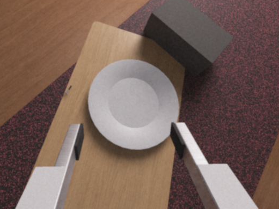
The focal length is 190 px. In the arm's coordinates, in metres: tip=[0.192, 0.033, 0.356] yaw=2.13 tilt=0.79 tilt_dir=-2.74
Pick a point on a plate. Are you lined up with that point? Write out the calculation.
Plate: pixel (133, 104)
Where the gripper would land if lowered straight down: (101, 146)
Error right in the image: about 0.079 m
Error up in the image: about 0.102 m
Image right, in the arm's axes = (cos(yaw), sin(yaw)) = (cos(2.13), sin(2.13)) = (-0.531, 0.848)
Image up, in the arm's axes = (-sin(yaw), cos(yaw)) = (-0.848, -0.531)
Move = error right * image right + error up * image up = 0.079 * (-0.531, 0.848) + 0.102 * (-0.848, -0.531) = (-0.128, 0.013) m
New position = tip + move = (0.192, 0.033) + (-0.128, 0.013) = (0.064, 0.046) m
Distance to move = sqrt((-0.128)^2 + 0.013^2) = 0.129 m
Lined up (within 0.02 m)? 0.129 >= 0.02, so no
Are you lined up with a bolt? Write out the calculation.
Bolt: pixel (68, 89)
Where the gripper would land if lowered straight down: (101, 146)
Error right in the image: about -0.084 m
Error up in the image: about 0.134 m
Image right, in the arm's axes = (cos(yaw), sin(yaw)) = (cos(2.13), sin(2.13)) = (-0.531, 0.848)
Image up, in the arm's axes = (-sin(yaw), cos(yaw)) = (-0.848, -0.531)
Move = error right * image right + error up * image up = -0.084 * (-0.531, 0.848) + 0.134 * (-0.848, -0.531) = (-0.069, -0.142) m
New position = tip + move = (0.192, 0.033) + (-0.069, -0.142) = (0.123, -0.109) m
Distance to move = sqrt((-0.069)^2 + (-0.142)^2) = 0.158 m
Lined up (within 0.02 m)? 0.158 >= 0.02, so no
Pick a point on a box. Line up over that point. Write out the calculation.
Box: pixel (187, 34)
Where the gripper would land if lowered straight down: (101, 146)
Error right in the image: about 0.212 m
Error up in the image: about 0.273 m
Image right, in the arm's axes = (cos(yaw), sin(yaw)) = (cos(2.13), sin(2.13)) = (-0.531, 0.848)
Image up, in the arm's axes = (-sin(yaw), cos(yaw)) = (-0.848, -0.531)
Move = error right * image right + error up * image up = 0.212 * (-0.531, 0.848) + 0.273 * (-0.848, -0.531) = (-0.344, 0.035) m
New position = tip + move = (0.192, 0.033) + (-0.344, 0.035) = (-0.152, 0.068) m
Distance to move = sqrt((-0.344)^2 + 0.035^2) = 0.346 m
Already lined up (within 0.02 m)? 0.346 >= 0.02, so no
